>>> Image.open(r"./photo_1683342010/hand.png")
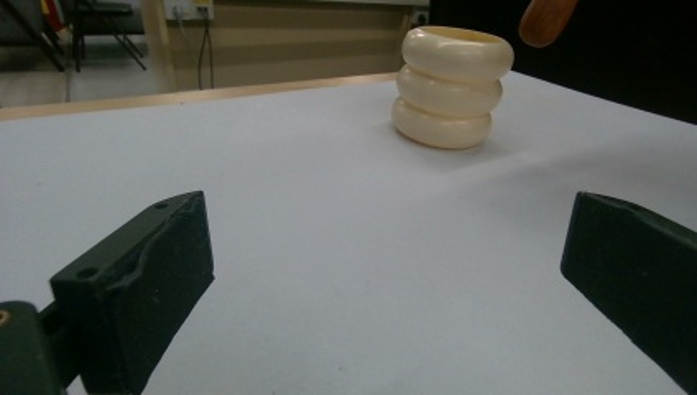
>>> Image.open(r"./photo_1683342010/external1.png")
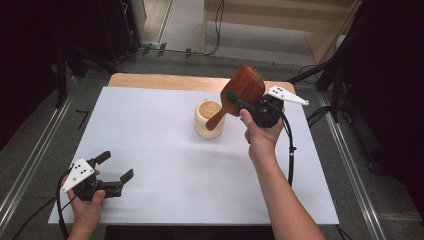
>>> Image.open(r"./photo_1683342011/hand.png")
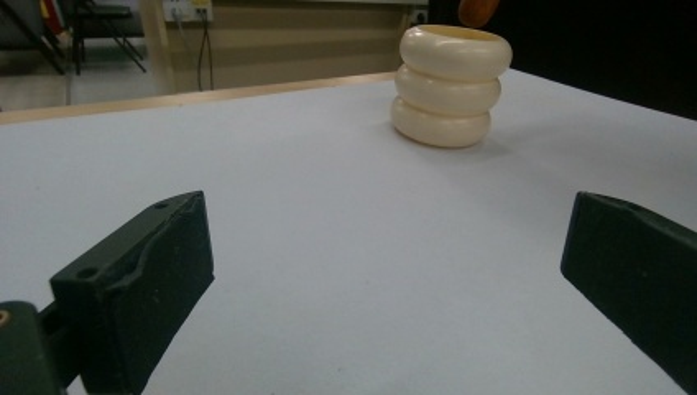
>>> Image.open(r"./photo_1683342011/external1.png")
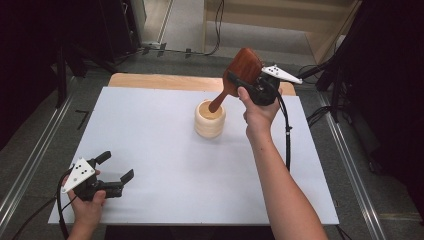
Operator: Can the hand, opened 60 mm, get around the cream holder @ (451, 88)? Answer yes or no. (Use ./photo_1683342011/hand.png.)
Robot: No.
